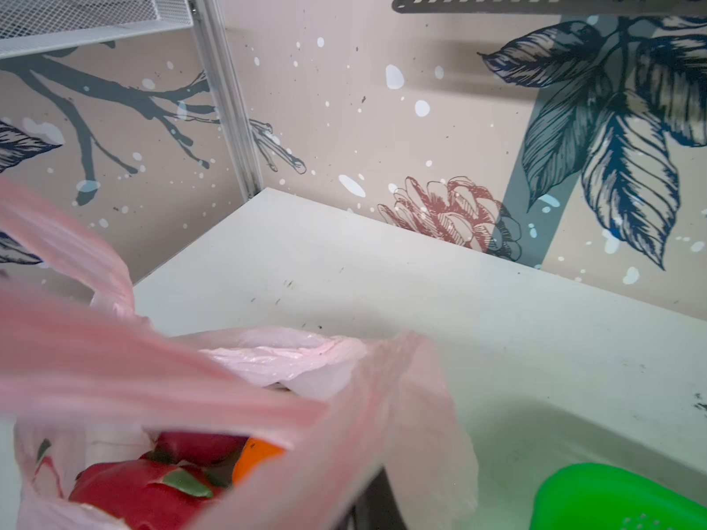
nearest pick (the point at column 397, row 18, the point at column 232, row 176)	The point at column 397, row 18.
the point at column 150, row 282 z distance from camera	51cm.
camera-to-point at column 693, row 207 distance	37cm.
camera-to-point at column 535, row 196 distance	46cm.
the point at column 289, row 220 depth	62cm.
